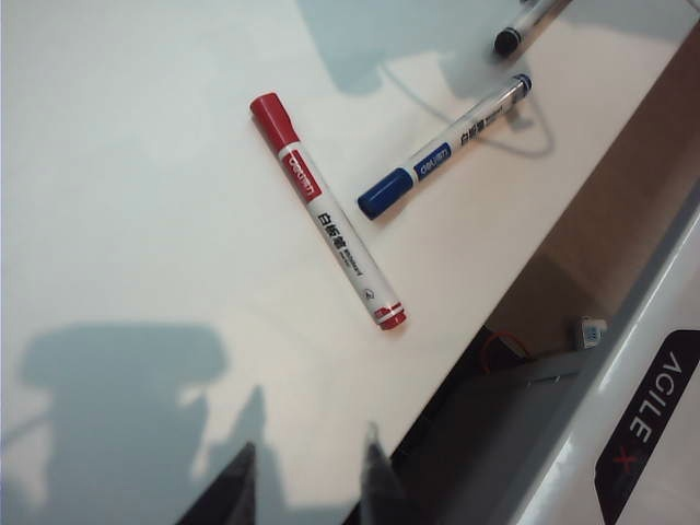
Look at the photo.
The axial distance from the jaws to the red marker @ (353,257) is 16.6 cm.
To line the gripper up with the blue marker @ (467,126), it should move 7.2 cm to the right and 0.7 cm up.
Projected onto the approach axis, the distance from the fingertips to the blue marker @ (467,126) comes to 23.6 cm.
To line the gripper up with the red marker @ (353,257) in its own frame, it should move 0.5 cm to the right and 4.5 cm down.
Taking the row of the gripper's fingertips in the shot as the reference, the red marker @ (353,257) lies above it.
